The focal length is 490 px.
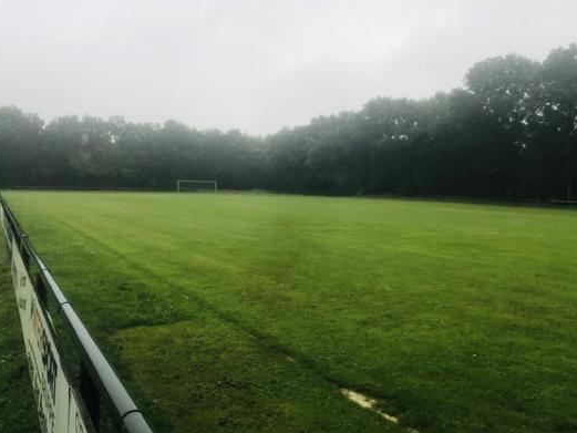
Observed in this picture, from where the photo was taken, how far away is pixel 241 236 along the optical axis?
15.3 m

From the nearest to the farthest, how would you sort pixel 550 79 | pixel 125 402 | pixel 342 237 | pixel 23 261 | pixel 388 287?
pixel 125 402
pixel 23 261
pixel 388 287
pixel 342 237
pixel 550 79

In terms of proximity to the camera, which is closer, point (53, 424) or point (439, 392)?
point (53, 424)

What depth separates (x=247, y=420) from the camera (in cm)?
372

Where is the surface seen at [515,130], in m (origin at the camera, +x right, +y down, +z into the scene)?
(25.17, -9.60, 54.75)

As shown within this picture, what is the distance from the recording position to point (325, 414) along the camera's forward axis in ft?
12.5

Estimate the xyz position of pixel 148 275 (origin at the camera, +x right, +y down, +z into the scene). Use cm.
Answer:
(-256, 108, 889)

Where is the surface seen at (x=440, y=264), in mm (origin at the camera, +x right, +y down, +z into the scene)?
(3326, 1043, 10848)

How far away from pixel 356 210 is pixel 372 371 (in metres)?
26.7

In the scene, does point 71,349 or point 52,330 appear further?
point 71,349

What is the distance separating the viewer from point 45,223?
18.2 metres

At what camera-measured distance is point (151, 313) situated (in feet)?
20.9

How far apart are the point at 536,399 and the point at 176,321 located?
3963mm

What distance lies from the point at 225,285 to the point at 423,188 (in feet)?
202

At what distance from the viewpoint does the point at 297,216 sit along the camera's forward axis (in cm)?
2519

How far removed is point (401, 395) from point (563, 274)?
293 inches

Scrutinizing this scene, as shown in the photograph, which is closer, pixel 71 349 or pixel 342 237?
pixel 71 349

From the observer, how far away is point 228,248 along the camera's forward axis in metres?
12.5

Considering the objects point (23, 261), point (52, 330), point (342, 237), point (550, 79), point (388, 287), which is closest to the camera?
point (52, 330)

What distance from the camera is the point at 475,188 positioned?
61526mm

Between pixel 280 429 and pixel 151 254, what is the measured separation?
8.34 meters

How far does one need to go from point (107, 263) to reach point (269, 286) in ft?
13.1

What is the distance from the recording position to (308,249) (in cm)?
1264
